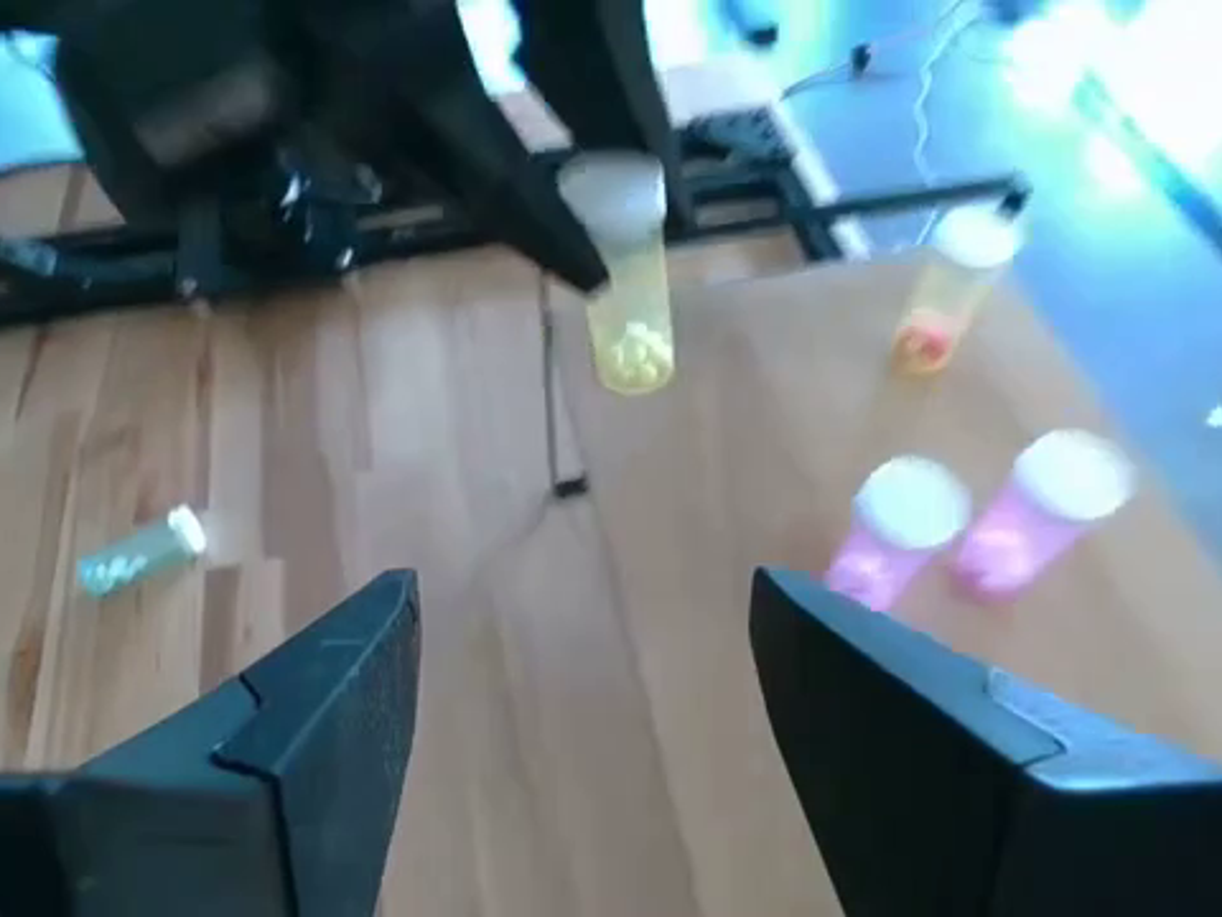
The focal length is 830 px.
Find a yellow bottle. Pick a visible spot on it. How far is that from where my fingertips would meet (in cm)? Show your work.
Where the fingertips would meet: at (601, 599), depth ≈ 10.9 cm
Yellow bottle: at (614, 187), depth ≈ 18.3 cm
Ahead = object depth - fingertip depth = 18.3 - 10.9 = 7.4 cm
Right of the fingertips ≈ 1.0 cm
Down from the fingertips ≈ -7.9 cm
Distance = √(ahead² + right² + down²) = √(7.4² + 1.0² + (-7.9)²) = 10.9 cm
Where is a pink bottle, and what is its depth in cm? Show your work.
Pixel: (915, 495)
Opposite edges: (856, 499), (926, 562)
Span in the image = √((926 - 856)² + (562 - 499)²) = 94 px
True span ≈ 2.5 cm
Distance = focal length · true span / span in the image = 830 · 2.5 / 94 = 22.1 cm
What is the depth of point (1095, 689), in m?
0.252
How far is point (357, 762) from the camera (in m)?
0.076
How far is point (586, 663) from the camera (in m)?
0.419
